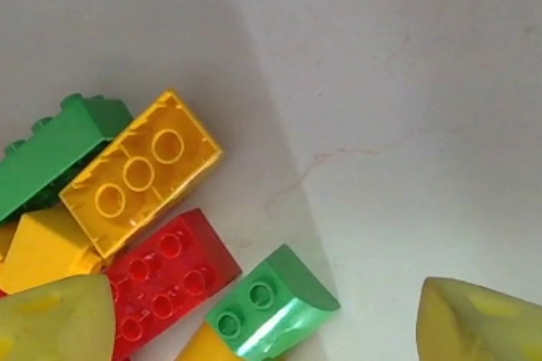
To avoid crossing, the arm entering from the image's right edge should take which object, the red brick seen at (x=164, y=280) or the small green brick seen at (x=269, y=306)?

The small green brick.

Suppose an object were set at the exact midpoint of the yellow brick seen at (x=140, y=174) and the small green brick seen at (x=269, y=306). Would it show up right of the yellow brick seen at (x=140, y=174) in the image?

Yes.

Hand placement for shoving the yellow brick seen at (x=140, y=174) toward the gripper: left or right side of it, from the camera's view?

Left.

